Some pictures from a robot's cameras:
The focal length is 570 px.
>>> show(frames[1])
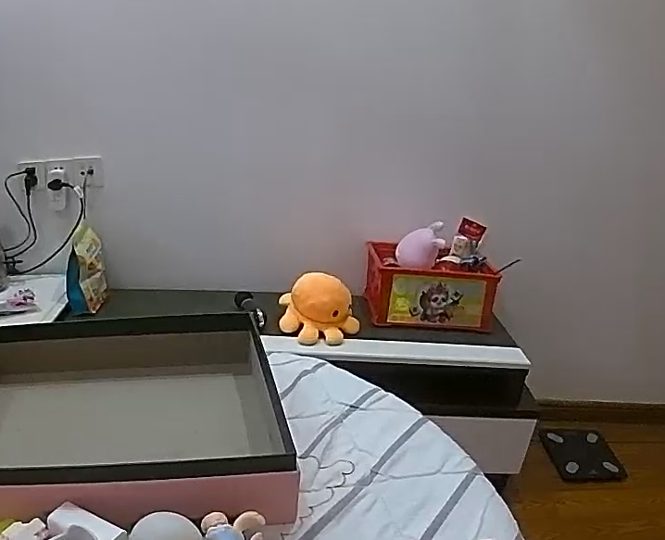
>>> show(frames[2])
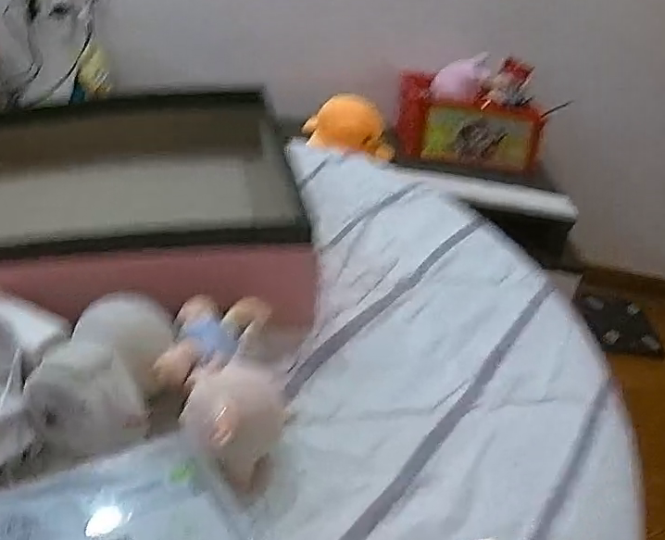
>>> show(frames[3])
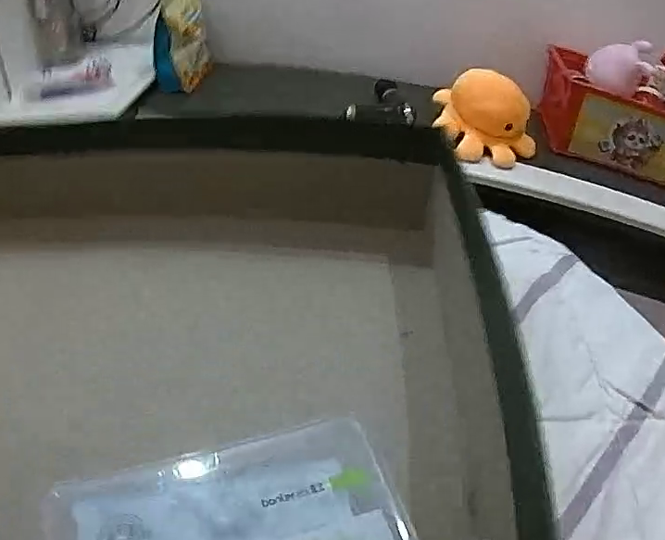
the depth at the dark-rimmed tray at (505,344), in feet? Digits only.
0.5
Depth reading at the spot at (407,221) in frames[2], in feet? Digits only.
1.3
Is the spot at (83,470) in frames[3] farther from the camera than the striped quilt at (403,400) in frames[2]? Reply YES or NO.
NO
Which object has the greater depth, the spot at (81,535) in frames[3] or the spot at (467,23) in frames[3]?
spot at (467,23) in frames[3]
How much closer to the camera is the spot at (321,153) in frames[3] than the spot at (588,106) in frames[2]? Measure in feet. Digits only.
4.0
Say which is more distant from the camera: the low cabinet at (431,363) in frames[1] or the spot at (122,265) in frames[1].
spot at (122,265) in frames[1]
